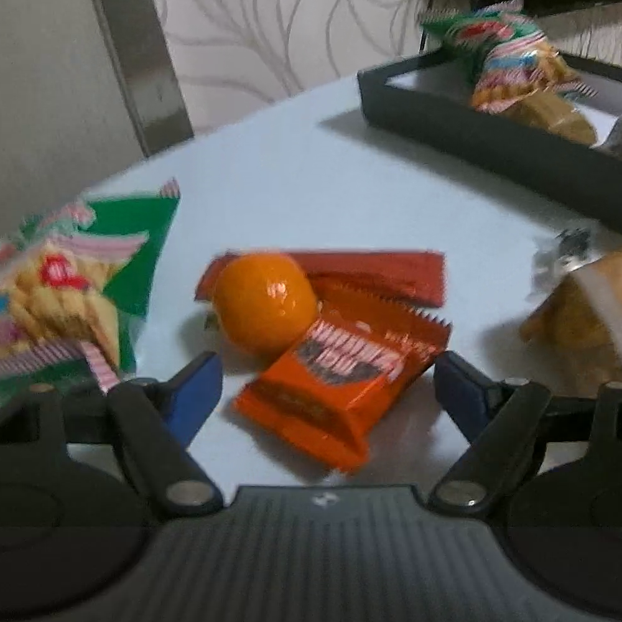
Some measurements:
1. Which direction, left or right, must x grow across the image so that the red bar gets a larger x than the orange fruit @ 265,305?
right
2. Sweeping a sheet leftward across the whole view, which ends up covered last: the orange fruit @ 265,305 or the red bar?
the orange fruit
